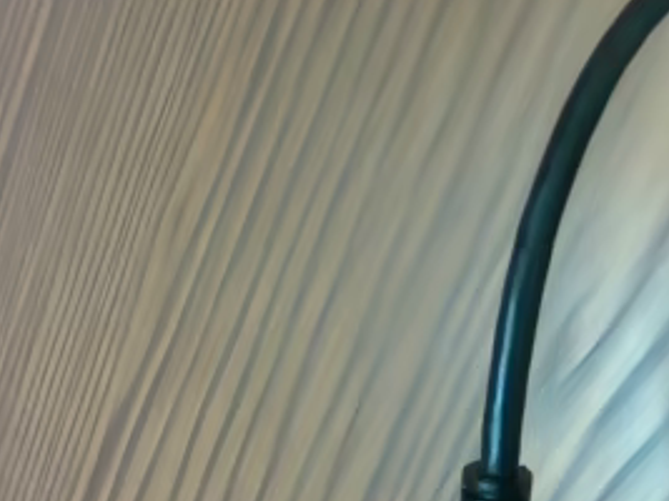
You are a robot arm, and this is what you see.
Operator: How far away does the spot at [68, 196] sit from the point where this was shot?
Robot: About 282 mm.
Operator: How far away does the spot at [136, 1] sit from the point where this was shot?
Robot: About 269 mm.
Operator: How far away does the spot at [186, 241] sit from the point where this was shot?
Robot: About 252 mm.
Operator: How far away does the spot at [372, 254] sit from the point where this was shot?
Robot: About 214 mm.
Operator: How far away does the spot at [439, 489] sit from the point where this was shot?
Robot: About 198 mm.
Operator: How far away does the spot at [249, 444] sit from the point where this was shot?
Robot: About 234 mm.
